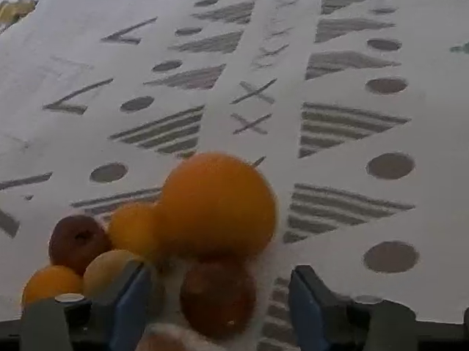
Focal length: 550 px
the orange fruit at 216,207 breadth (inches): 1.6
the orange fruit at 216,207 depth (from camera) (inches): 6.9
